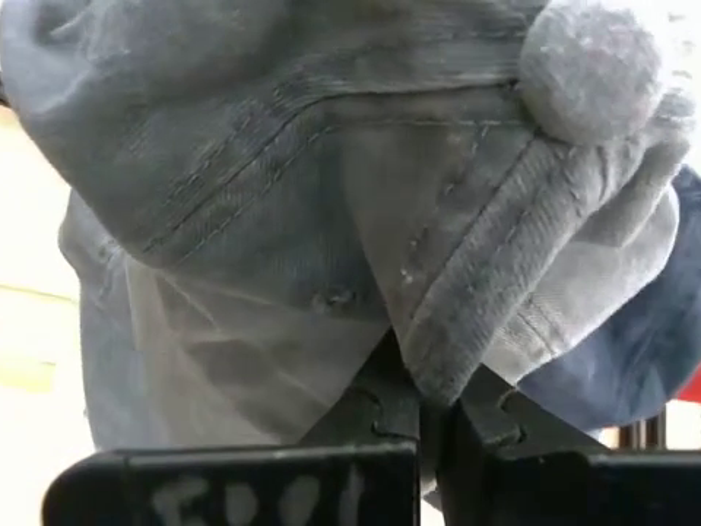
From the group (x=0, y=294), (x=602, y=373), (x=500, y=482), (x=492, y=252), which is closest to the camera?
(x=500, y=482)

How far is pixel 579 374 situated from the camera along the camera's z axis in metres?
0.235

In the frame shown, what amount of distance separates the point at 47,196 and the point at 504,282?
43.5 centimetres

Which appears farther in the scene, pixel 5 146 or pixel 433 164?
pixel 5 146

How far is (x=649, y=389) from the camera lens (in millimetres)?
240

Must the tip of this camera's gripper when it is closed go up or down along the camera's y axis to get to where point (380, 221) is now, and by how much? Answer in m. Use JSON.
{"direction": "up", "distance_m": 0.028}

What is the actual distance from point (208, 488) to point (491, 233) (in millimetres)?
57

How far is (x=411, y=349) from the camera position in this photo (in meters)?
0.082

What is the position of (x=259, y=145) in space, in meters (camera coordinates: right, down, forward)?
(-0.017, -0.022, 0.090)

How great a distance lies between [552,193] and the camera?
0.075m

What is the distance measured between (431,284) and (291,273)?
3.2 centimetres

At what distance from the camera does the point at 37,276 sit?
1.286 feet

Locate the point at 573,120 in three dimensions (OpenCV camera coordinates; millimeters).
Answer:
(35, -22, 72)

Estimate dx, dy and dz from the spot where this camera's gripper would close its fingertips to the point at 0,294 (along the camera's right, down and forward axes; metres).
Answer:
(-0.286, 0.004, 0.270)

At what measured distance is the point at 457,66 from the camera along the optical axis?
0.079m

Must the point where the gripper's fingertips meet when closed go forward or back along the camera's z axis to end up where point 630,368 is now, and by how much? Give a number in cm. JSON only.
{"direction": "forward", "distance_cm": 13.3}

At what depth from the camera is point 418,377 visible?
0.078 meters

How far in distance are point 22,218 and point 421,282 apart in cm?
41.9

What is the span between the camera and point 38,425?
372 mm

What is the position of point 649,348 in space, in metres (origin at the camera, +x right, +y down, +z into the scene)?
(0.158, 0.045, 0.238)

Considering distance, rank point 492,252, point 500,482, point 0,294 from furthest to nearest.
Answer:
point 0,294, point 492,252, point 500,482

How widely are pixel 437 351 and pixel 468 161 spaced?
0.107 ft

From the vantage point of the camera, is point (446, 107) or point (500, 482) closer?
point (500, 482)

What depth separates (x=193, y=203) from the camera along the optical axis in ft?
0.308

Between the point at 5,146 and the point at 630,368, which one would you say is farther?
the point at 5,146

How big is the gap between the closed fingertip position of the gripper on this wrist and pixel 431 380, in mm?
27
